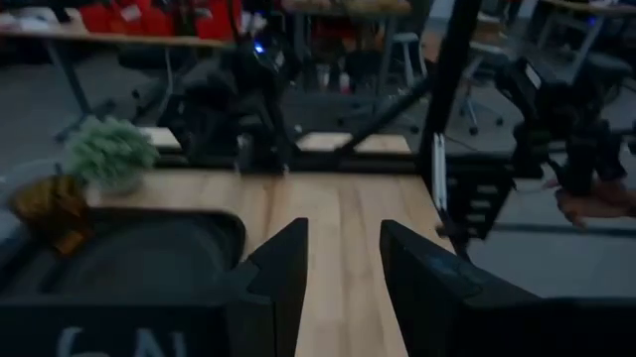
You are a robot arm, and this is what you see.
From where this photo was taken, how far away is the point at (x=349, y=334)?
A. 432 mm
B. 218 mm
A.
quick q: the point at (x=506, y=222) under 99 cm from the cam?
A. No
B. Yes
A.
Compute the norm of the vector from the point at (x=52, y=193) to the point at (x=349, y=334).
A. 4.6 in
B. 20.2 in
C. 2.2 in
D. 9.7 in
B.
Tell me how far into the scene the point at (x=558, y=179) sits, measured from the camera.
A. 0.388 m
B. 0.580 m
B.
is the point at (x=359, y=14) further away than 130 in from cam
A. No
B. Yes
A.
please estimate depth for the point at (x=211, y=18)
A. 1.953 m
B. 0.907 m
A.
